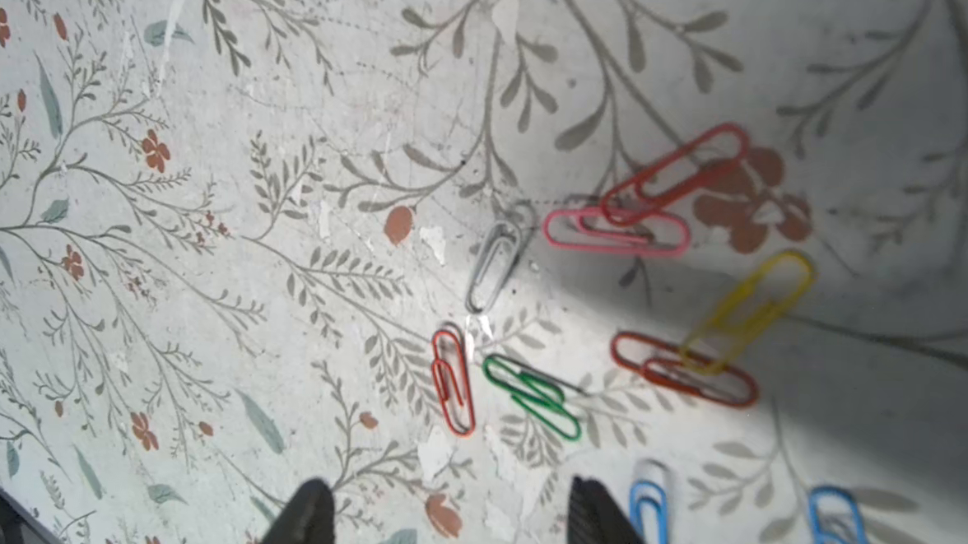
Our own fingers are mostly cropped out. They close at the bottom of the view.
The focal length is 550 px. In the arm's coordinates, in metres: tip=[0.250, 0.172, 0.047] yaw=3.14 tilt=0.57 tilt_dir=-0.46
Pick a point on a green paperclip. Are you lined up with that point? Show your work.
Green paperclip: pixel (539, 397)
Going straight down, the gripper lands at: (547, 394)
Error right in the picture ≈ -0.002 m
Error up in the picture ≈ -0.001 m
Picture right, in the arm's axes = (cos(yaw), sin(yaw)) = (cos(3.14), sin(3.14)) = (-1.000, 0.002)
Picture up, in the arm's axes = (-sin(yaw), cos(yaw)) = (-0.002, -1.000)
Move = error right × picture right + error up × picture up = -0.002 × (-1.000, 0.002) + (-0.001) × (-0.002, -1.000) = (0.002, 0.001) m
Target = tip + move = (0.250, 0.172) + (0.002, 0.001) = (0.252, 0.173) m
Distance to move = √(0.002² + 0.001²) = 0.002 m
Lined up (within 0.02 m)? 0.002 < 0.02, so yes
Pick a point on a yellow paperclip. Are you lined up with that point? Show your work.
Yellow paperclip: pixel (737, 332)
Going straight down, the gripper lands at: (547, 394)
Error right in the picture ≈ 0.037 m
Error up in the picture ≈ 0.024 m
Picture right, in the arm's axes = (cos(yaw), sin(yaw)) = (cos(3.14), sin(3.14)) = (-1.000, 0.002)
Picture up, in the arm's axes = (-sin(yaw), cos(yaw)) = (-0.002, -1.000)
Move = error right × picture right + error up × picture up = 0.037 × (-1.000, 0.002) + 0.024 × (-0.002, -1.000) = (-0.037, -0.024) m
Target = tip + move = (0.250, 0.172) + (-0.037, -0.024) = (0.213, 0.148) m
Distance to move = √((-0.037)² + (-0.024)²) = 0.044 m
Lined up (within 0.02 m)? 0.044 ≥ 0.02, so no
